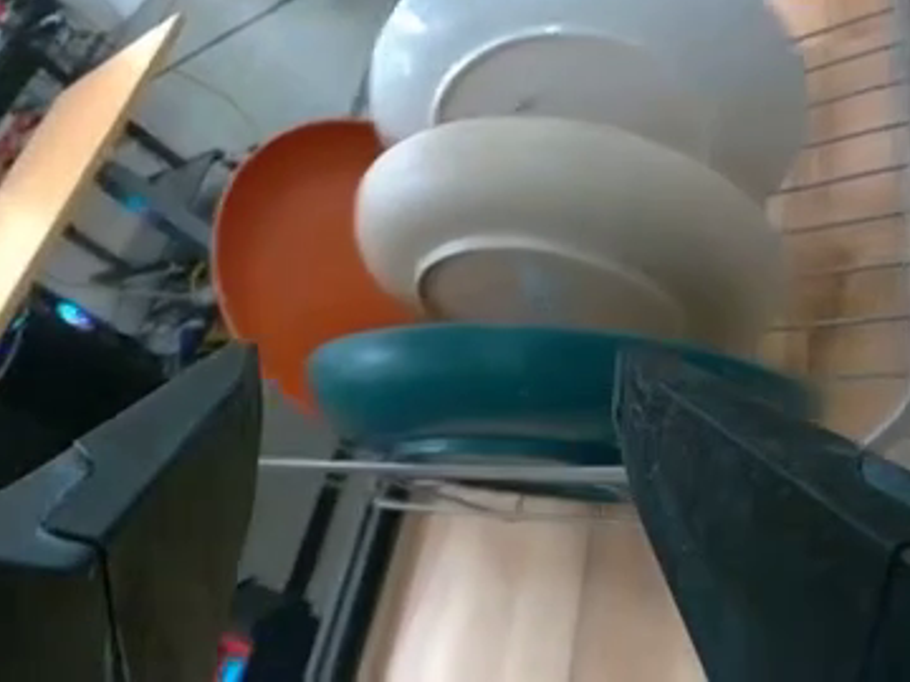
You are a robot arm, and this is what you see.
| tool tip to the white bowl at column 537, row 223 | 21.0 cm |
